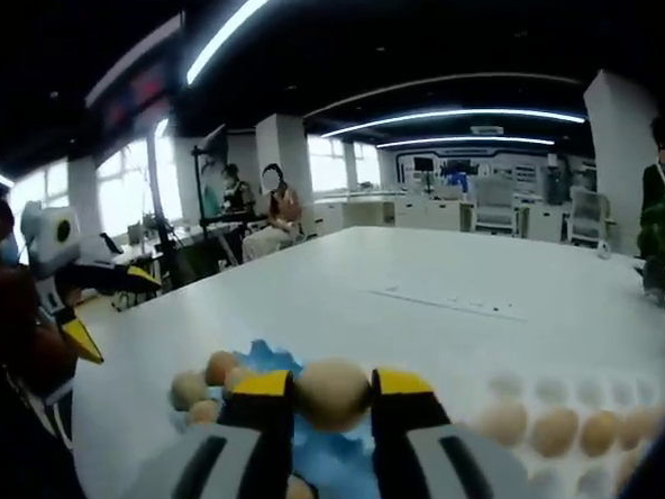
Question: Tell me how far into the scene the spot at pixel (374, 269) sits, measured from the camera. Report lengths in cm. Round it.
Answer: 56

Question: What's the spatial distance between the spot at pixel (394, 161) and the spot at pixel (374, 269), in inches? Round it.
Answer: 254

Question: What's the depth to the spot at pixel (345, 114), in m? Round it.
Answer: 4.47

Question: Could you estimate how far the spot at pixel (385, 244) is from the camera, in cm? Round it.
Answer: 77

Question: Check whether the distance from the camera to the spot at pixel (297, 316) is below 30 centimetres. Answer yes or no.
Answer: no

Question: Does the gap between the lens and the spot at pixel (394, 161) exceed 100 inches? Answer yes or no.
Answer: yes

